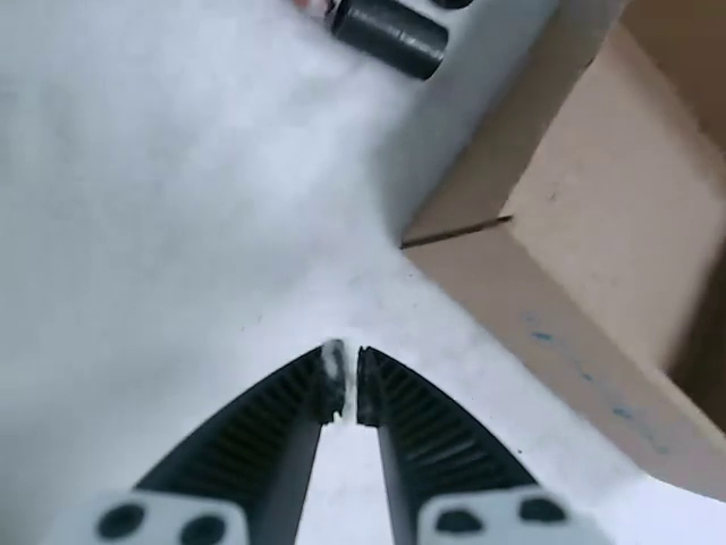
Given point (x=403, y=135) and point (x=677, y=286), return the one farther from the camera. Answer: point (x=677, y=286)
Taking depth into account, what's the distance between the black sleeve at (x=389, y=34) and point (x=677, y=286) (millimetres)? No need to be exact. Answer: 171
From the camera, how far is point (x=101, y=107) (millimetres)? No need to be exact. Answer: 135
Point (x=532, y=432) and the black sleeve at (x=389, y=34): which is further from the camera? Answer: point (x=532, y=432)
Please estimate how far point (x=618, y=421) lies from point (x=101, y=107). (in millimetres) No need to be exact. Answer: 206
